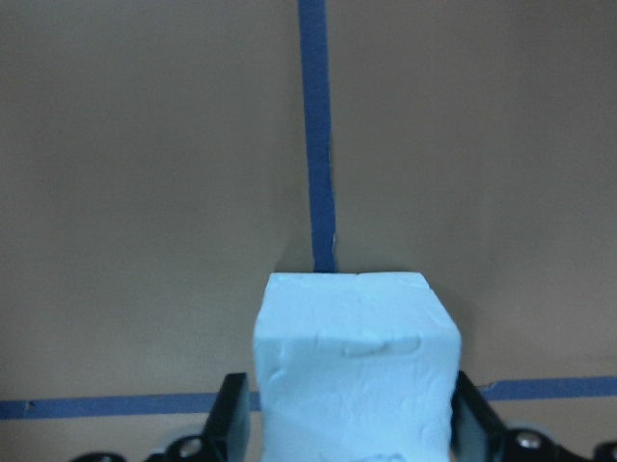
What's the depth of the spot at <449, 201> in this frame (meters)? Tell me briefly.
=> The camera sees the spot at <449, 201> at a depth of 0.176 m.
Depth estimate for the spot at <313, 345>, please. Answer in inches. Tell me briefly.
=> The distance between the lens and the spot at <313, 345> is 4.9 in.
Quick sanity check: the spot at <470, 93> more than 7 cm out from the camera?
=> Yes.
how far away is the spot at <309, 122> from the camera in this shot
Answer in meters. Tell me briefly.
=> The distance between the lens and the spot at <309, 122> is 0.171 m.
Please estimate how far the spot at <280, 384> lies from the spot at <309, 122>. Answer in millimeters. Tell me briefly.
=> Going straight from the spot at <280, 384> to the spot at <309, 122> covers 96 mm.
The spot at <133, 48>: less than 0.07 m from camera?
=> No.
